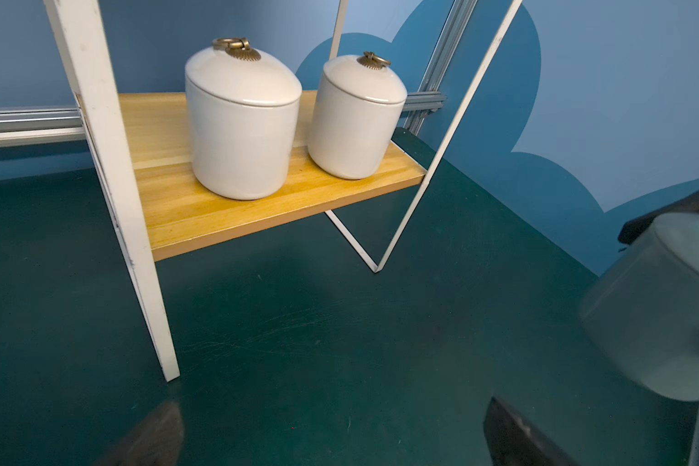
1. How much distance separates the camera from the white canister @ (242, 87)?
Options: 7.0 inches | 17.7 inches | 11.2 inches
7.0 inches
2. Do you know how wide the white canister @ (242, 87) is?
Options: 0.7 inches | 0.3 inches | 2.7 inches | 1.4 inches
2.7 inches
